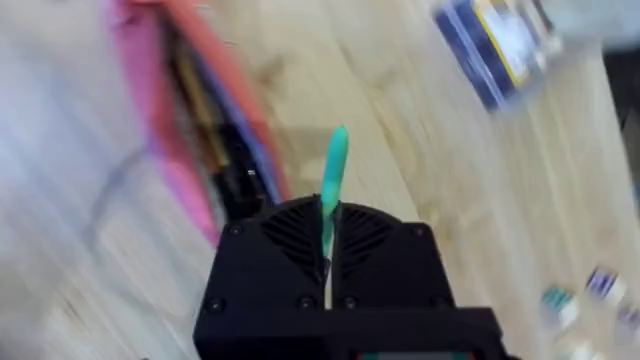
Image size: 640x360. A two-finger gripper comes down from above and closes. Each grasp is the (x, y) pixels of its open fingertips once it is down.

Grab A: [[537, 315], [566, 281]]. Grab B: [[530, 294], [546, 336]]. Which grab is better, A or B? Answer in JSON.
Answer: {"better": "A", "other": "misses"}

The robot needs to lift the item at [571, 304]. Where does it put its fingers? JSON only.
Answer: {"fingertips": [[543, 322], [565, 282]]}

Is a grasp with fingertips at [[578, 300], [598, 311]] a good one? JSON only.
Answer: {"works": false, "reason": "misses"}

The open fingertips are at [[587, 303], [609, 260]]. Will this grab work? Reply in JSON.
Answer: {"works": true}

